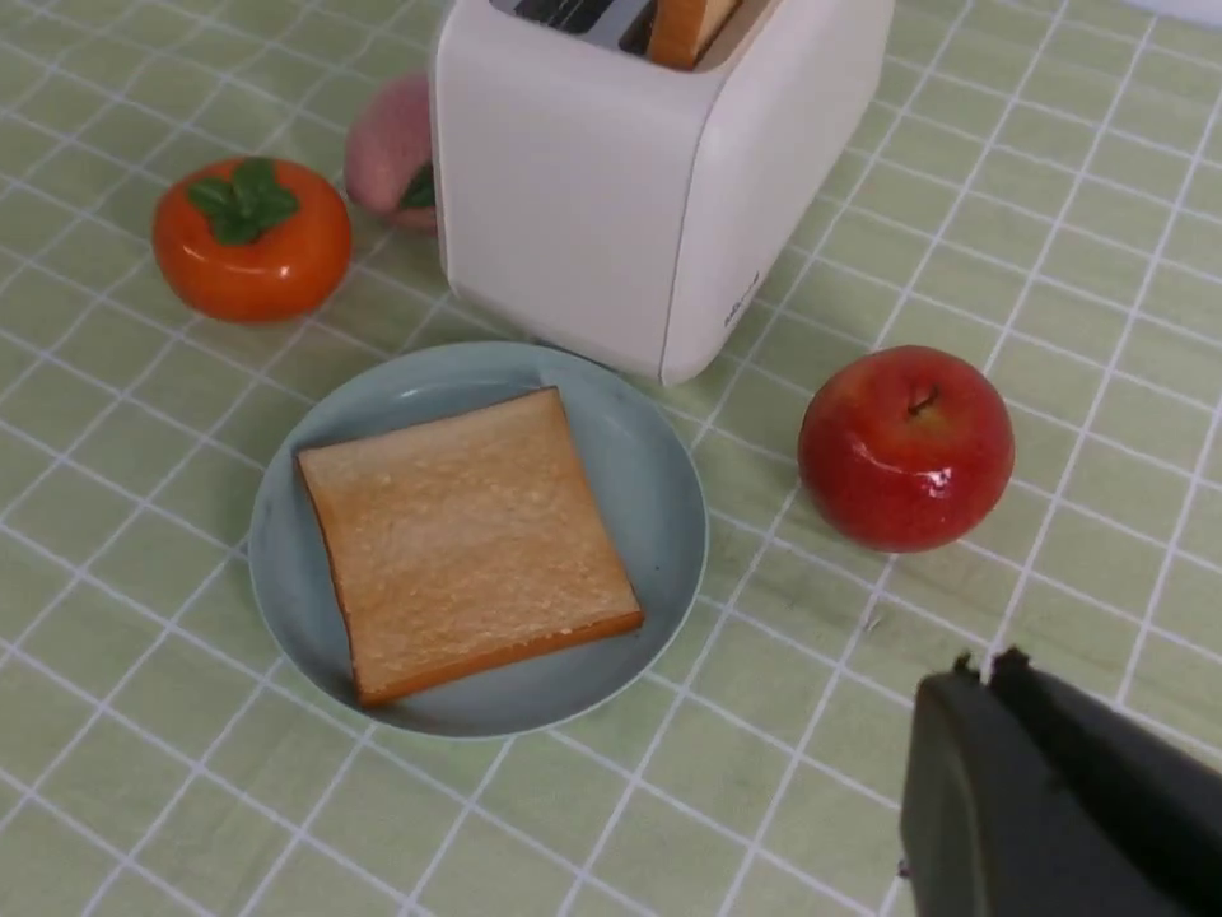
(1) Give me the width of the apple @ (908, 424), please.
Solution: Approximately 79 mm.
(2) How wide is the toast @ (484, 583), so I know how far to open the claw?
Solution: Approximately 108 mm.
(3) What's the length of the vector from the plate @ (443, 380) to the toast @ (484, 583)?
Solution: Approximately 121 mm.
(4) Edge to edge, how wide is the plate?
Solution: Approximately 188 mm.
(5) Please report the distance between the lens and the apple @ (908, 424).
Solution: Approximately 432 mm.
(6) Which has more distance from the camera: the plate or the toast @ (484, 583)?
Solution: The plate.
